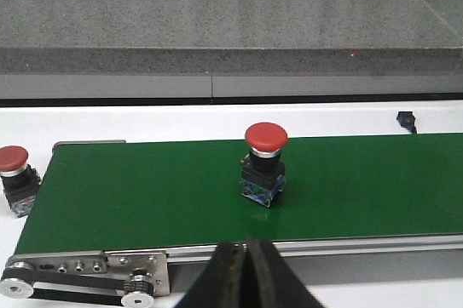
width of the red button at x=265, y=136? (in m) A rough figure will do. 0.04 m
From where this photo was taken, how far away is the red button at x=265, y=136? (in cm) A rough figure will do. 36 cm
